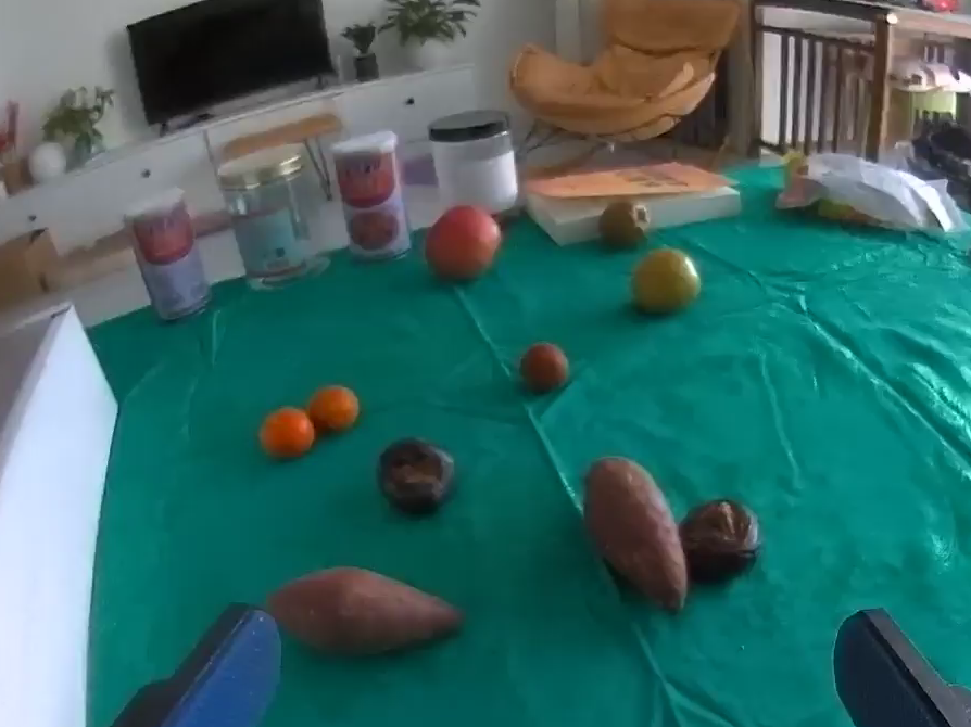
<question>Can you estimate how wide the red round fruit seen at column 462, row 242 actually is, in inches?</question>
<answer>Best guess: 2.7 in.</answer>
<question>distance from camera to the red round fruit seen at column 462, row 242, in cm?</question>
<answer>Close to 55.7 cm.</answer>
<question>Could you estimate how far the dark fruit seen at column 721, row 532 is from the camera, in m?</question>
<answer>It's about 0.303 m away.</answer>
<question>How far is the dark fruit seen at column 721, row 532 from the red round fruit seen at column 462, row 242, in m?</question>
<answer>I'd say 0.361 m.</answer>
